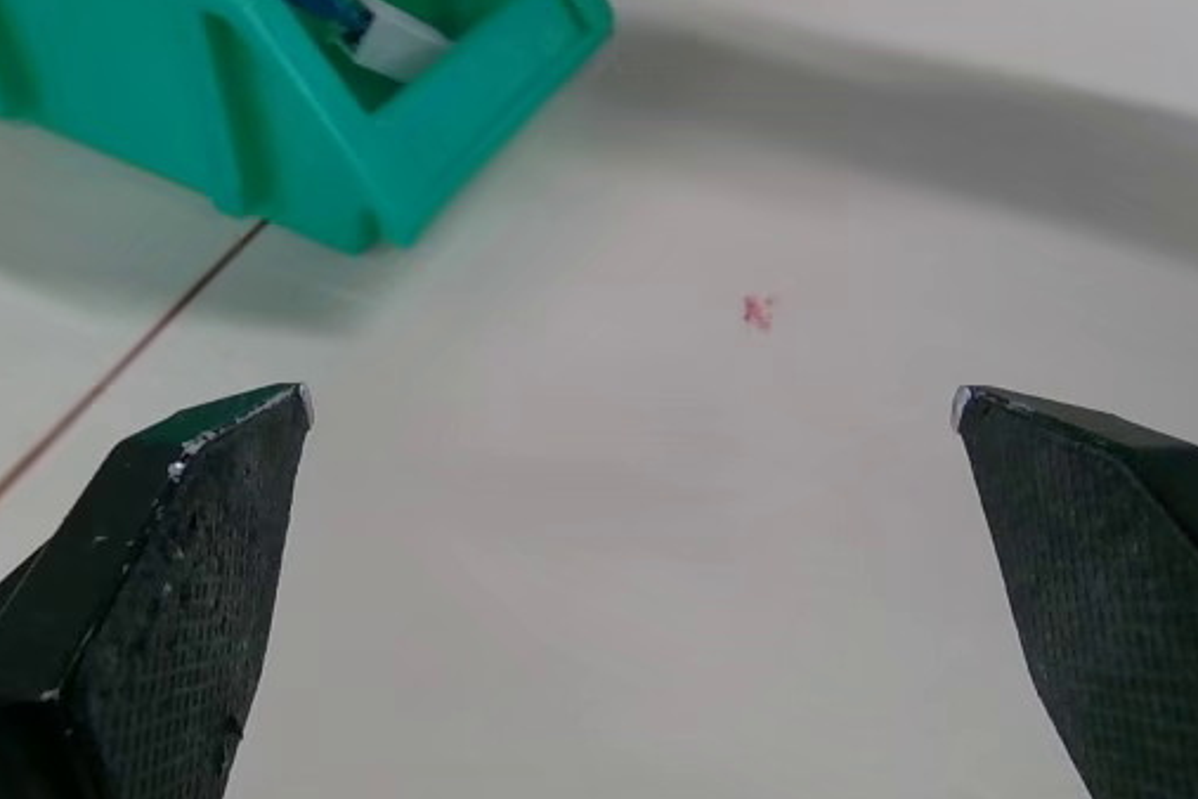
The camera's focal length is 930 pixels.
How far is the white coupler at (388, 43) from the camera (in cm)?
27.8
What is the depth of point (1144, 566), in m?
0.071
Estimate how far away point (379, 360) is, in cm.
22.9
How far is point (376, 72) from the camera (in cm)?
29.2
